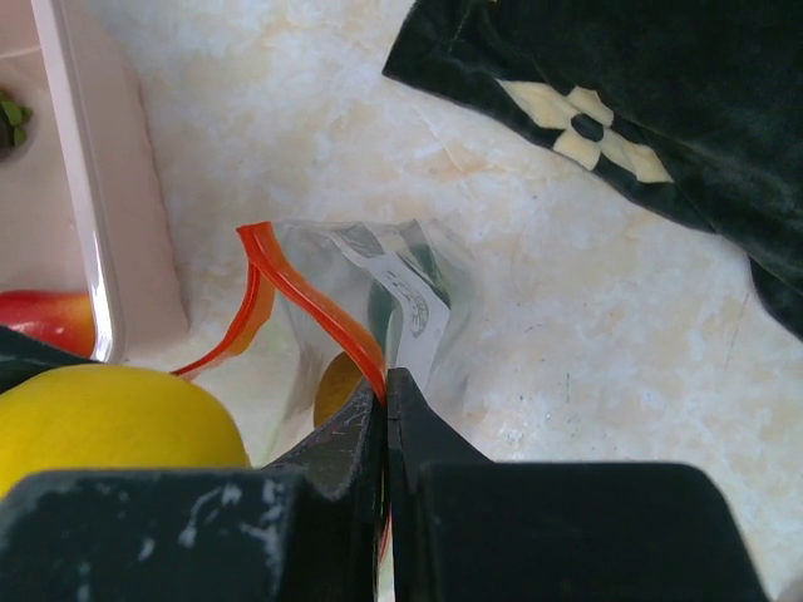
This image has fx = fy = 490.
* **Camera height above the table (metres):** 0.407
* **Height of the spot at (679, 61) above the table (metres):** 0.121
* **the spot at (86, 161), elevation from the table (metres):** 0.144
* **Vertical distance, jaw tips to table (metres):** 0.257
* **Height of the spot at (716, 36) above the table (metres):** 0.144
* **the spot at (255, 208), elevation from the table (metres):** 0.000
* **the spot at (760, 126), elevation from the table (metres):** 0.125
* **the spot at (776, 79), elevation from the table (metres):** 0.148
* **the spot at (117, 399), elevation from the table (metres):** 0.296
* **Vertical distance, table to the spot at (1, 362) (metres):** 0.276
